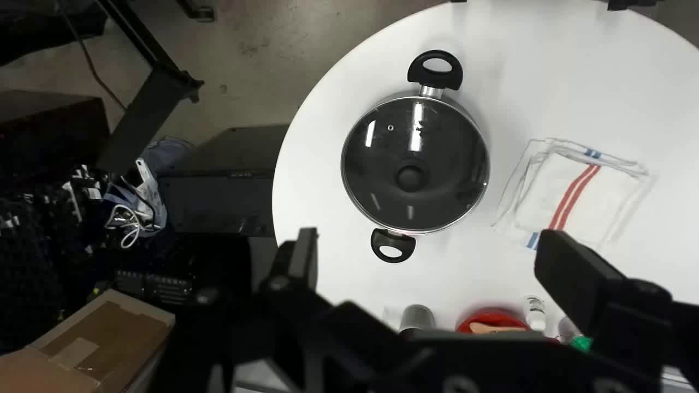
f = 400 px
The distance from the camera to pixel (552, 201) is 0.716 metres.
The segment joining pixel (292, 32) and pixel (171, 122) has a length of 0.710 metres.
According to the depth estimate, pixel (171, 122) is 1.773 metres from the camera.
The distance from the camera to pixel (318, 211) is 0.912 metres.
